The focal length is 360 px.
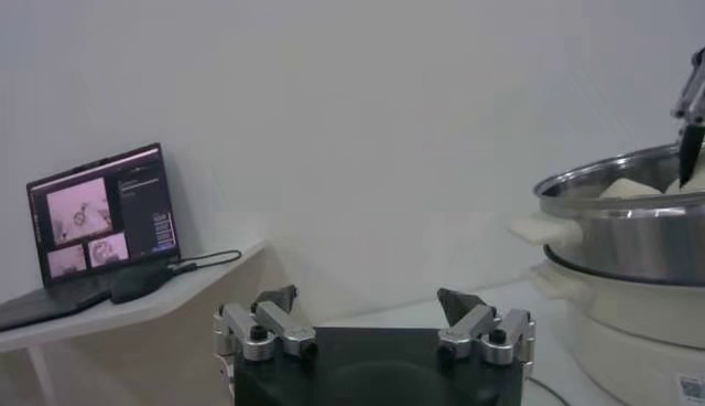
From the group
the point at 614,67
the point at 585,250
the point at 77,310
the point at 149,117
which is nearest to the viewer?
the point at 585,250

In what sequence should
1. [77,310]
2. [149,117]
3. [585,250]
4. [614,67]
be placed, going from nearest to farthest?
[585,250] → [77,310] → [614,67] → [149,117]

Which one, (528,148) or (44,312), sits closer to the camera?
(44,312)

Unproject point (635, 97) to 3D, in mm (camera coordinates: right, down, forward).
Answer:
(491, -187, 627)

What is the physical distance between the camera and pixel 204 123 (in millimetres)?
760

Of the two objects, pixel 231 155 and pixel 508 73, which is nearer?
pixel 508 73

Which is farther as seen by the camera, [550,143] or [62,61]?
[62,61]

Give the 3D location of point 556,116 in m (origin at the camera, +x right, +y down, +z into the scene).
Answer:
(0.369, -0.160, 0.656)

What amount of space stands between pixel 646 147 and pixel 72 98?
3.819 feet

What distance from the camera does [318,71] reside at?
2.333ft

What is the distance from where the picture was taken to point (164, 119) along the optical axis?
2.535 feet

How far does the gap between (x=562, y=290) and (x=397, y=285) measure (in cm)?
40.2

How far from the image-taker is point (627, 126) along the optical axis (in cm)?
63.6

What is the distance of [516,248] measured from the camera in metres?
0.700

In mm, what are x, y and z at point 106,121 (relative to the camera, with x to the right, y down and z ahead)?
(-549, -182, 794)

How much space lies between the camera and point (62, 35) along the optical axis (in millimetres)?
782

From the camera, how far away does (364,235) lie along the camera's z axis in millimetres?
742

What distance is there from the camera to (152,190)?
30.05 inches

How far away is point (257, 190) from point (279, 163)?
0.244 feet

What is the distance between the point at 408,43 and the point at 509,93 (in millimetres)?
209

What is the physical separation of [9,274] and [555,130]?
1281 millimetres

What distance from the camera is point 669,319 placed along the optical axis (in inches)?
11.76

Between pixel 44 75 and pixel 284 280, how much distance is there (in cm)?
70.6
